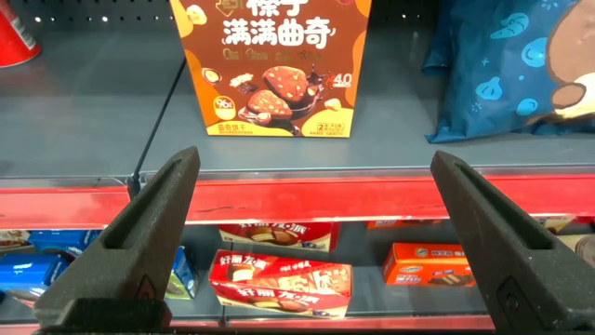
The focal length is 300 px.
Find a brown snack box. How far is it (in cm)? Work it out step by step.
Location: (273, 50)
Opposite edges: (190, 68), (359, 68)
Apparent size = 359 - 190 = 169 px
True size ~ 13.0 cm
Depth = focal length * true size / apparent size = 300 * 13.0 / 169 = 23.1 cm
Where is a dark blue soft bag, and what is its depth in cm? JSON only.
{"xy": [522, 87], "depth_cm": 23.5}
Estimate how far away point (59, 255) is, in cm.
50.9
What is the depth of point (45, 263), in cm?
49.1
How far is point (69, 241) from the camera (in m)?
0.515
